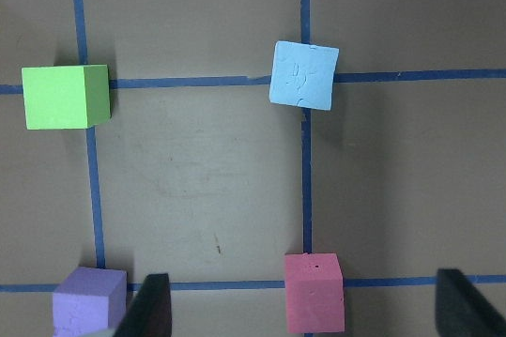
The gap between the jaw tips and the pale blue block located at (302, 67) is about 277 mm.
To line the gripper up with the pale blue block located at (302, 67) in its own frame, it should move 20 mm right and 83 mm up.
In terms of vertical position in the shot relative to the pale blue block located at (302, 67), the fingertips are further down.
